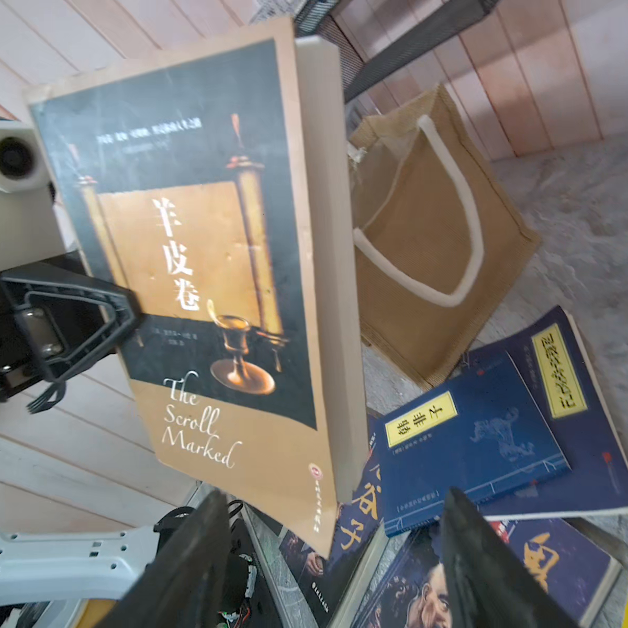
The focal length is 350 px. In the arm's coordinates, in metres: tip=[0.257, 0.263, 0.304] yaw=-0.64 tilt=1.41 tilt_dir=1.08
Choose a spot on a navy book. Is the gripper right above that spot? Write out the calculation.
Navy book: at (470, 437)
Spot straight below the gripper: below the image
Gap right in the image ≈ -0.056 m
Gap up in the image ≈ 0.166 m
Image right, in the arm's axes = (cos(yaw), sin(yaw)) = (cos(-0.64), sin(-0.64)) = (0.802, -0.597)
Image up, in the arm's axes = (-sin(yaw), cos(yaw)) = (0.597, 0.802)
Move = gap right × image right + gap up × image up = -0.056 × (0.802, -0.597) + 0.166 × (0.597, 0.802) = (0.054, 0.167) m
New position = tip + move = (0.257, 0.263) + (0.054, 0.167) = (0.311, 0.430) m
Distance to move = √(0.054² + 0.167²) = 0.176 m
Lined up (within 0.02 m)? 0.176 ≥ 0.02, so no
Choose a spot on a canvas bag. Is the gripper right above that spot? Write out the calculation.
Canvas bag: at (446, 243)
Spot straight below the gripper: below the image
Gap right in the image ≈ 0.019 m
Gap up in the image ≈ 0.326 m
Image right, in the arm's axes = (cos(yaw), sin(yaw)) = (cos(-0.64), sin(-0.64)) = (0.802, -0.597)
Image up, in the arm's axes = (-sin(yaw), cos(yaw)) = (0.597, 0.802)
Move = gap right × image right + gap up × image up = 0.019 × (0.802, -0.597) + 0.326 × (0.597, 0.802) = (0.210, 0.250) m
New position = tip + move = (0.257, 0.263) + (0.210, 0.250) = (0.467, 0.513) m
Distance to move = √(0.210² + 0.250²) = 0.326 m
Lined up (within 0.02 m)? 0.326 ≥ 0.02, so no
